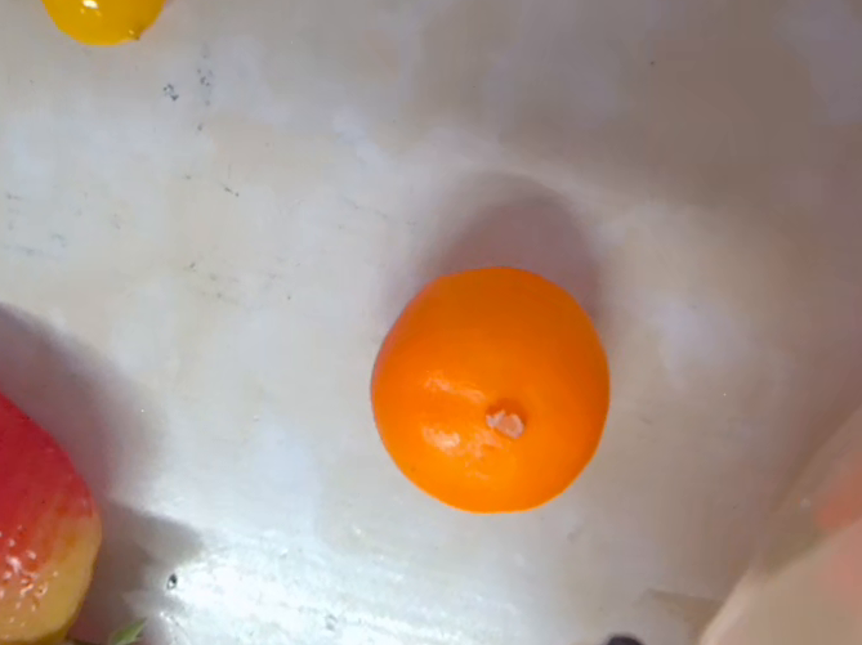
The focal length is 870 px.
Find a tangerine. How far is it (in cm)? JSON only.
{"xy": [488, 372], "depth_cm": 15.4}
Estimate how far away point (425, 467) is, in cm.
15.6
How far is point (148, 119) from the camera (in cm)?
18.4
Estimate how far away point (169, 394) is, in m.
0.189
